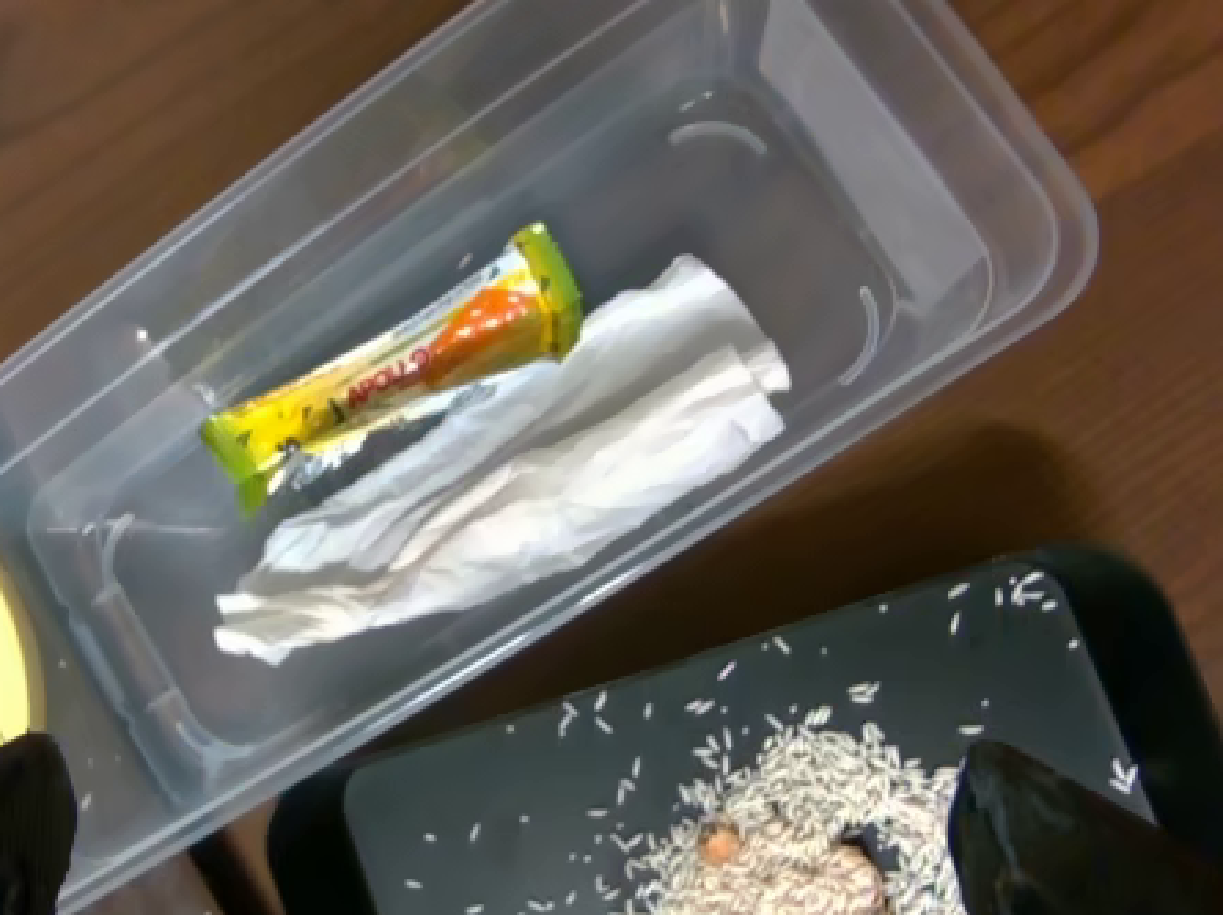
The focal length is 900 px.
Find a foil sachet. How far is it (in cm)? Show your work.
Location: (399, 383)
Opposite edges: (232, 478), (570, 277)
Size in pixels = sqrt((570 - 232)**2 + (478 - 277)**2) = 393 px
True size ~ 13.1 cm
Depth = focal length * true size / size in pixels = 900 * 13.1 / 393 = 30.0 cm
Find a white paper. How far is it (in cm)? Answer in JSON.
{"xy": [509, 495], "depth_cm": 28.4}
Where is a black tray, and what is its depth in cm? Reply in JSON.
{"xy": [1084, 660], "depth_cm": 26.8}
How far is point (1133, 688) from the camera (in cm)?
26.2
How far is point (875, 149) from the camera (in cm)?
23.9
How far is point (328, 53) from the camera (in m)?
0.33
